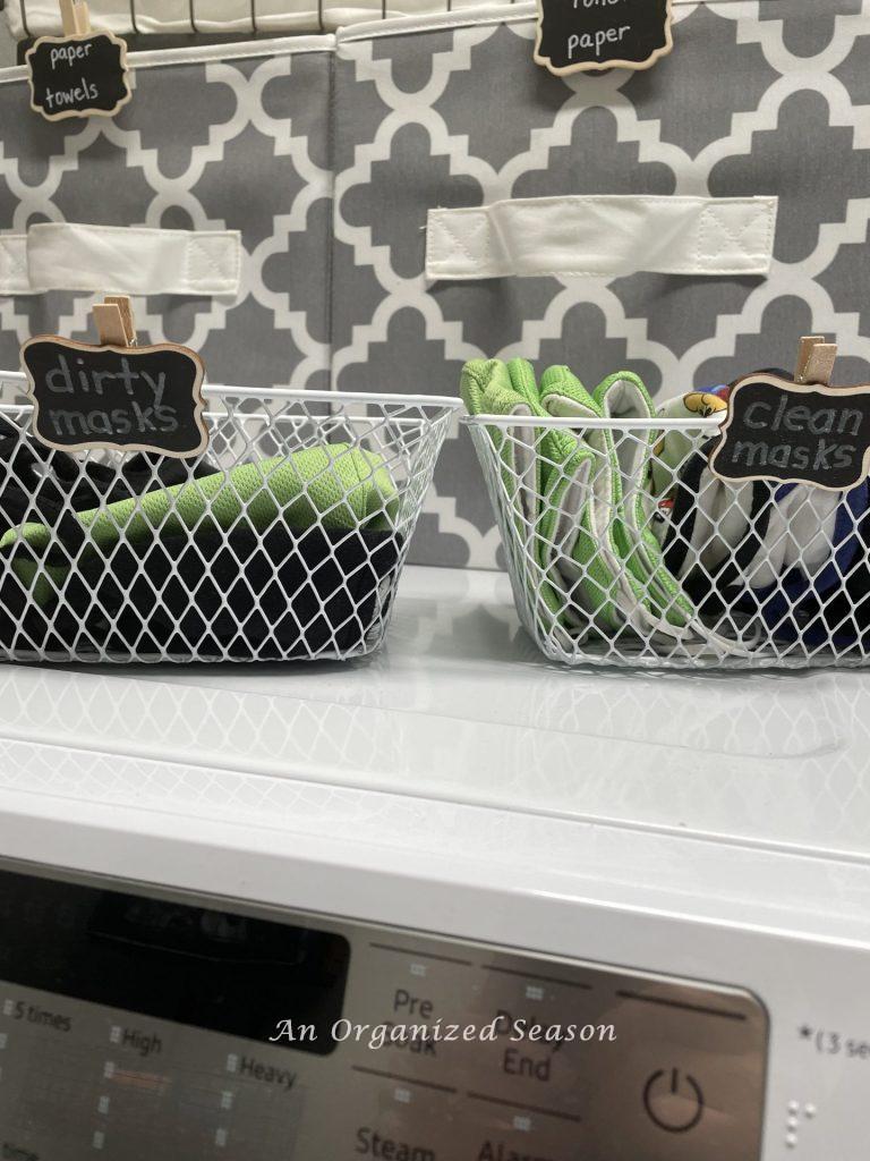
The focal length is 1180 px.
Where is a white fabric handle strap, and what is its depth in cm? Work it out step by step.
Location: (603, 236)
Opposite edges: (426, 243), (774, 229)
Size in pixels = √((774 − 426)² + (243 − 229)²) = 348 px
True size ≈ 16.5 cm
Depth = focal length × true size ÷ size in pixels = 1180 × 16.5 ÷ 348 = 55.9 cm
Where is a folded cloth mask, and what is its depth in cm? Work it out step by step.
Location: (631, 506)
Opposite edges: (566, 367), (691, 650)
Size in pixels = √((691 − 566)² + (650 − 367)²) = 309 px
True size ≈ 10.8 cm
Depth = focal length × true size ÷ size in pixels = 1180 × 10.8 ÷ 309 = 41.2 cm
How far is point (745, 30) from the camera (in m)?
0.532
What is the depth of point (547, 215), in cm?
56.5
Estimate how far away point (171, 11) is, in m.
0.624
